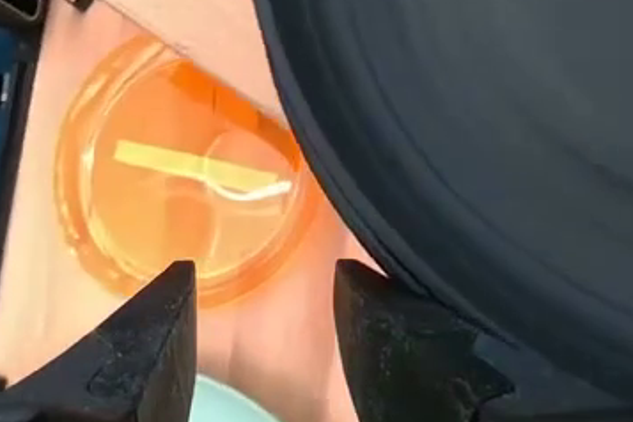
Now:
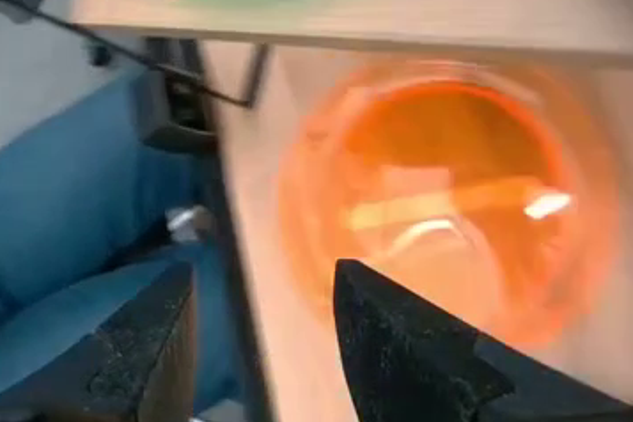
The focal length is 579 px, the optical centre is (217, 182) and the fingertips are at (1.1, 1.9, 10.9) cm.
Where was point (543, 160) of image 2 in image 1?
[291, 151]
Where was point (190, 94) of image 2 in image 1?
out of view
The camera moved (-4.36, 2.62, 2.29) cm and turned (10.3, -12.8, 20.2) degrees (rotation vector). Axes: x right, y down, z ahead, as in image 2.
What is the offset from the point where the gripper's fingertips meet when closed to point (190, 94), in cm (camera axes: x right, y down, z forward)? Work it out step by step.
Same point in image 1: out of view, so can't triangulate
Depth ≈ 35.2 cm
Right of the camera = (x − centre x) × depth ÷ focal length = (190 − 217) × 35.2 ÷ 579 = -1.6 cm
Down from the camera = (y − centre y) × depth ÷ focal length = (94 − 182) × 35.2 ÷ 579 = -5.3 cm
Offset = (right, down, depth) − fingertips = (-1.6, -5.3, 35.2) − (1.1, 1.9, 10.9) = (-2.7, -7.2, 24.3) cm
Between the fingers? no
